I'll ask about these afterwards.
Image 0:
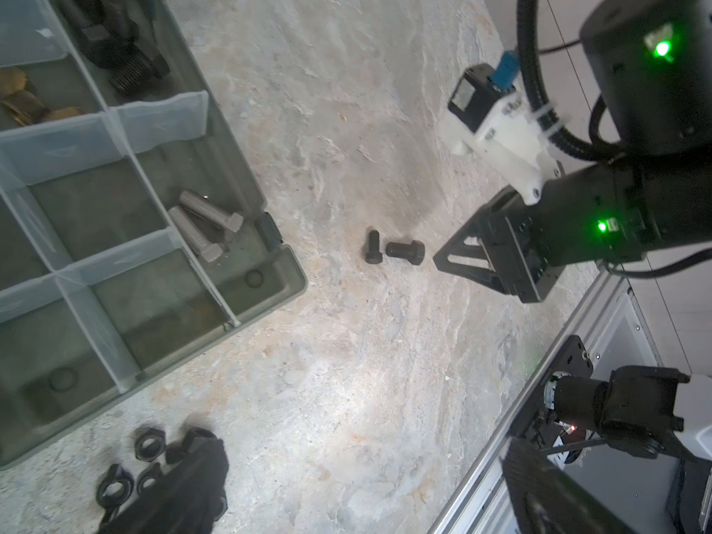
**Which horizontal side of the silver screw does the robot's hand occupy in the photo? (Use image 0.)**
right

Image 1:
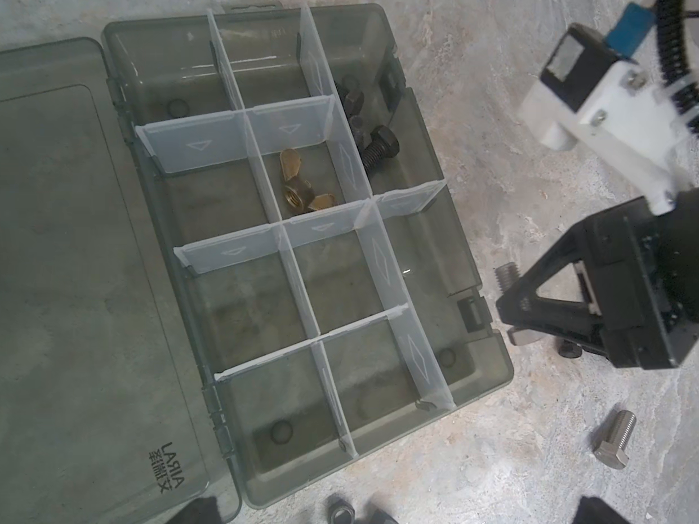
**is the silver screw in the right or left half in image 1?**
right

